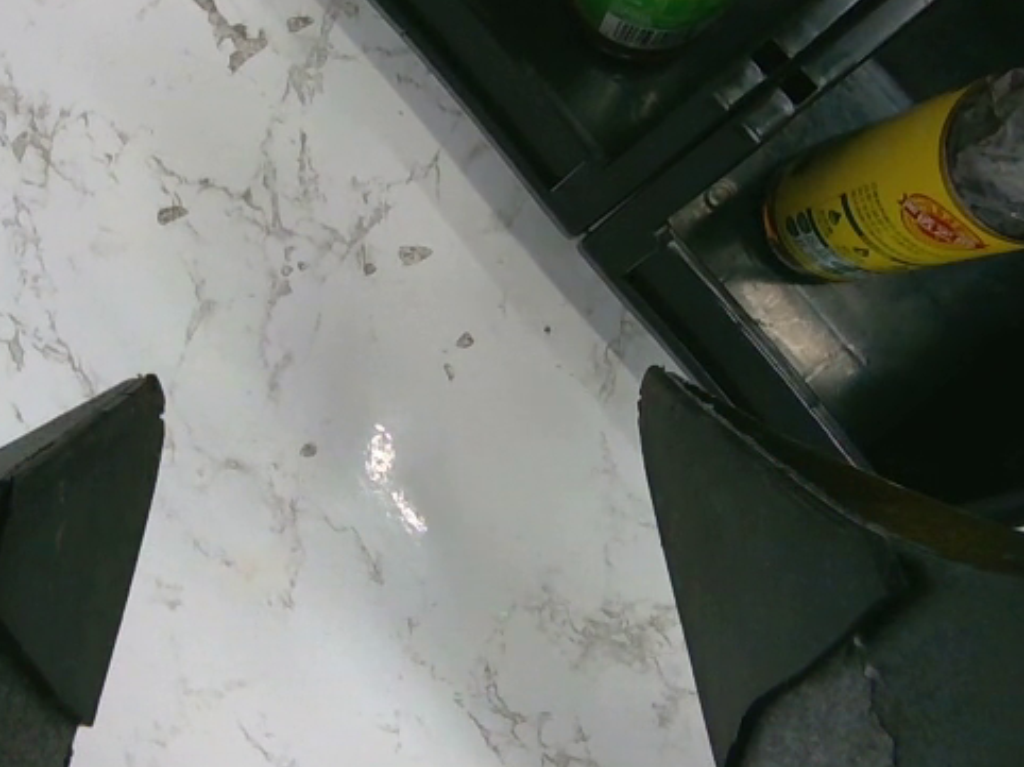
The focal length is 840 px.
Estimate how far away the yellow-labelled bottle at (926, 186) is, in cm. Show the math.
Physical size ≈ 3.8 cm
Edge pixels: (912, 108), (941, 265)
Size in pixels = √((941 − 912)² + (265 − 108)²) = 160 px
Depth = focal length × physical size ÷ size in pixels = 840 × 3.8 ÷ 160 = 19.9 cm
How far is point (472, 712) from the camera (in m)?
0.271
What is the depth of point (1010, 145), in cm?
15.3
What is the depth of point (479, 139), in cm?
28.2
